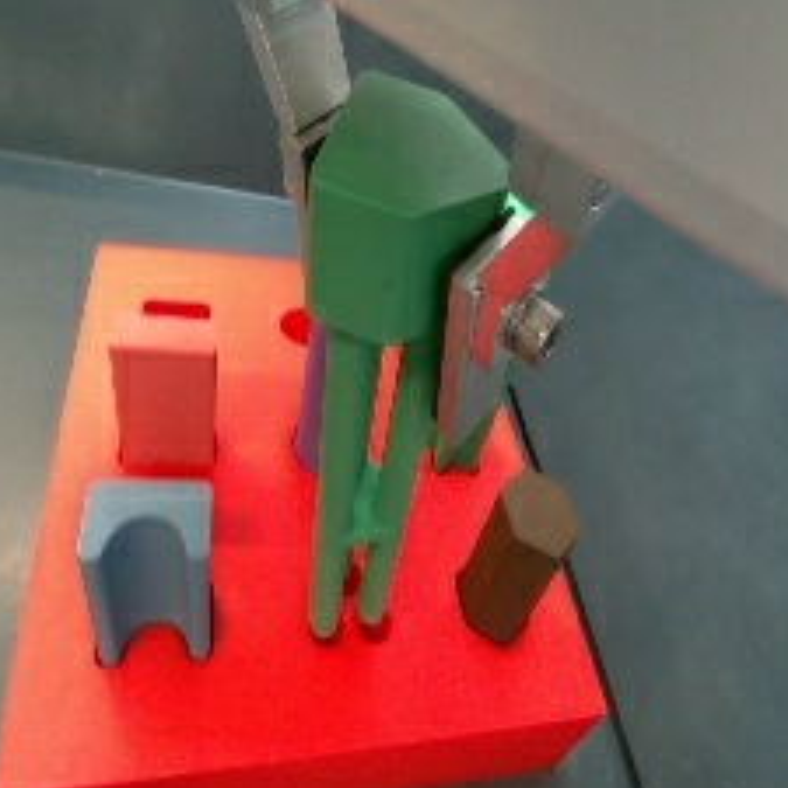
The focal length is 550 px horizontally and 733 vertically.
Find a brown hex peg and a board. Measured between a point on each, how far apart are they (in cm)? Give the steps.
Brown hex peg: at (520, 558), depth ≈ 20.6 cm
Board: at (267, 716), depth ≈ 19.8 cm
Gap across the image ≈ 10.3 cm
Depth gap = 20.6 − 19.8 = 0.8 cm
Distance = √(gap across the image² + depth gap²) = √(10.3² + 0.8²) = 10.3 cm
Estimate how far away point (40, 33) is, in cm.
39.6
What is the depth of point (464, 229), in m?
0.128
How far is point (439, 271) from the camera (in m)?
0.129
